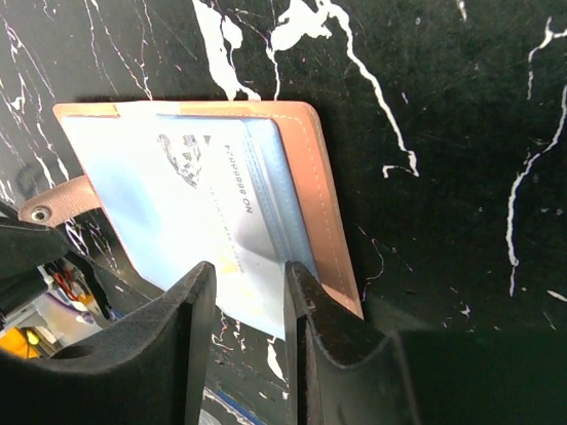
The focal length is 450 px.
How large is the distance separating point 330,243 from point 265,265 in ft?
0.109

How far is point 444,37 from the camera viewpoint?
9.1 cm

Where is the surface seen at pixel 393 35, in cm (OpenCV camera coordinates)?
(2.4, -3.8, 9.7)

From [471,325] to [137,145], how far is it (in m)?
0.136

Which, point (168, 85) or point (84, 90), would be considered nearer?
point (168, 85)

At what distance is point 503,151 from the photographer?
95mm

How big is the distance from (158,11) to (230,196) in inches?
2.49

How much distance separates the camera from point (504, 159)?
96mm

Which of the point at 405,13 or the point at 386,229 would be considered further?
the point at 386,229

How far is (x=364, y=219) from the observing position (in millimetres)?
132

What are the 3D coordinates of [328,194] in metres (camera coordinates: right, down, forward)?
(0.013, -0.005, 0.128)

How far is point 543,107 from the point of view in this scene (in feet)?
0.282

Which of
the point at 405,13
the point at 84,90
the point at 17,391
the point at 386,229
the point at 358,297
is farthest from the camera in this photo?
the point at 84,90

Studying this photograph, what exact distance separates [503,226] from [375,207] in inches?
1.33

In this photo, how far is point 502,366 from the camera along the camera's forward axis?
33mm

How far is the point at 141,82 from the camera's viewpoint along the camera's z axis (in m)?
0.167

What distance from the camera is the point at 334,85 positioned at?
0.113 meters

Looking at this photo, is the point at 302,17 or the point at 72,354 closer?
the point at 72,354

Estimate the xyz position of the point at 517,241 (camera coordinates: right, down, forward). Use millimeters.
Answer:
(54, 7, 105)

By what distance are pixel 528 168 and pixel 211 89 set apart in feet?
0.311

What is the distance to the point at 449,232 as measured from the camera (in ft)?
0.378

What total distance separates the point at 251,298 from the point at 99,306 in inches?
10.52

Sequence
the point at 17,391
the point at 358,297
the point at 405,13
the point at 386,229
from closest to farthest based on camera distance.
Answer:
1. the point at 17,391
2. the point at 405,13
3. the point at 386,229
4. the point at 358,297
